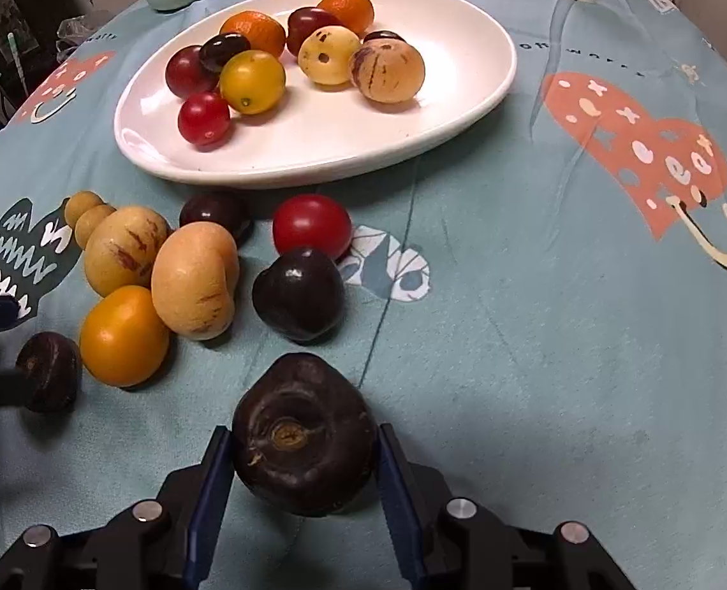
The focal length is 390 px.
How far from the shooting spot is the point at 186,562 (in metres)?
0.057

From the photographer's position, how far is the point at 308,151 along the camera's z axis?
191 millimetres

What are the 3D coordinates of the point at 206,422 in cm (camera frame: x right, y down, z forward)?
(-5.9, 4.8, 13.4)

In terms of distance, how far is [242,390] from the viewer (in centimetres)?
14.0

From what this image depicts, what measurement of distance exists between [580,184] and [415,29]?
0.549 feet

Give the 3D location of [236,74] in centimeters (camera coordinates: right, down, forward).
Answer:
(-6.4, -12.3, 18.2)

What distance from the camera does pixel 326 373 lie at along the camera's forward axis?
0.371 ft

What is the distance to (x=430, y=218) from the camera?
0.171 meters

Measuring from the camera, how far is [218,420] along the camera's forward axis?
0.441 ft

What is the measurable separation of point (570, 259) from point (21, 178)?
40.5cm

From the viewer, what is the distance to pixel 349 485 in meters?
0.097

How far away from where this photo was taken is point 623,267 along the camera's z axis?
0.503ft

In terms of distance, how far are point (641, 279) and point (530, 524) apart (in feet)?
0.388

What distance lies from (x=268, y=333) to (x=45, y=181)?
247 mm

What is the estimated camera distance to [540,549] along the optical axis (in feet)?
0.212

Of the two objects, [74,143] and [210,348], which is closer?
[210,348]

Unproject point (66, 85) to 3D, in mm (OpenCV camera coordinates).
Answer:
(-330, -262, 312)

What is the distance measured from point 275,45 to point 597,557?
11.45 inches

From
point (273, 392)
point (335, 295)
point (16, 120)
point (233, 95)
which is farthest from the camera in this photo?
point (16, 120)

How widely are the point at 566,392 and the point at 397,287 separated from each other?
79 millimetres

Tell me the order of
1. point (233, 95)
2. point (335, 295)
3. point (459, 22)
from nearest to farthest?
1. point (335, 295)
2. point (233, 95)
3. point (459, 22)

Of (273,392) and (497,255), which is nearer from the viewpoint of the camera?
(273,392)

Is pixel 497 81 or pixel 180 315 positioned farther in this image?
pixel 497 81
